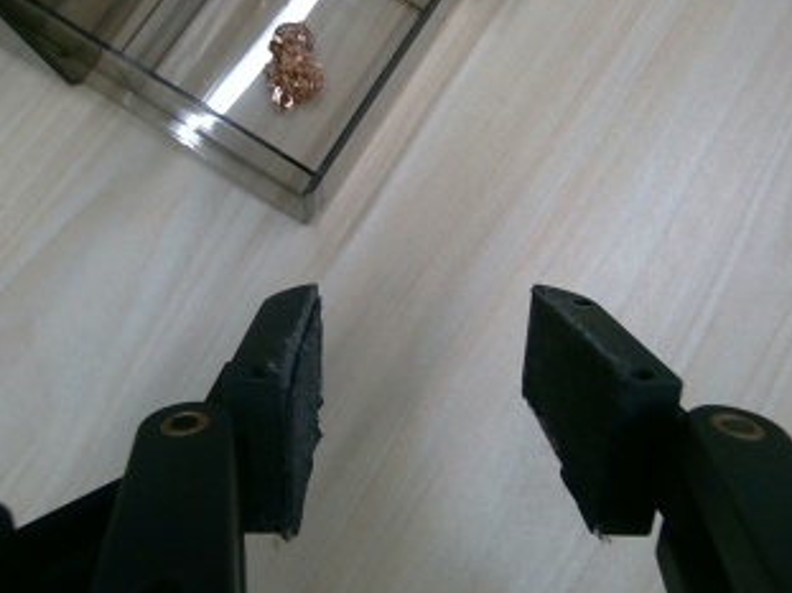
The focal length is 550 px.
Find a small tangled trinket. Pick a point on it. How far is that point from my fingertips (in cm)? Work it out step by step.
Where the fingertips would meet: pixel (424, 332), depth ≈ 11.4 cm
Small tangled trinket: pixel (291, 72), depth ≈ 16.9 cm
Forward = object depth − fingertip depth = 16.9 − 11.4 = 5.5 cm
Right of the fingertips ≈ -3.6 cm
Down from the fingertips ≈ -7.6 cm
Distance = √(forward² + right² + down²) = √(5.5² + (-3.6)² + (-7.6)²) = 10.0 cm
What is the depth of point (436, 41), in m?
0.176
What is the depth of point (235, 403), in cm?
7.3
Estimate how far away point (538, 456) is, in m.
0.161
